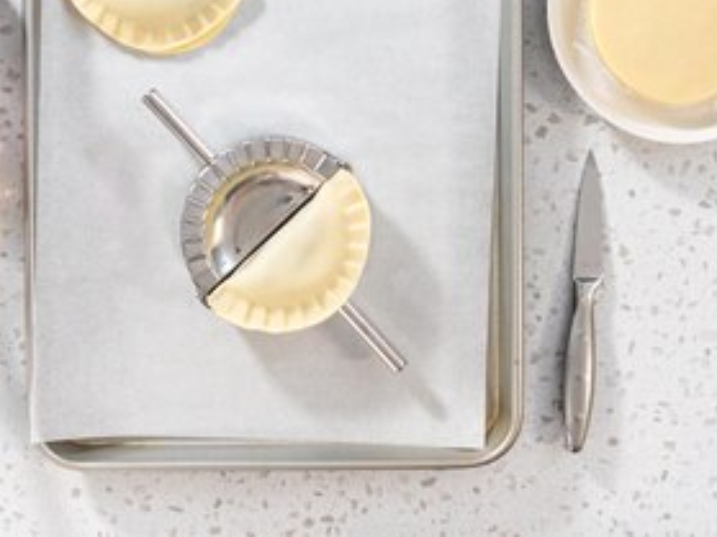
From one end to the other, the empanada press is roughly 0.24 m.
The overall length of the paring knife works out to 0.20 m.
The span of the empanada press from edge to edge is 0.13 m.
From the viewpoint of this photo, the parchment paper is 1.47 m away.
The range from the camera to the empanada press is 1.43 m.
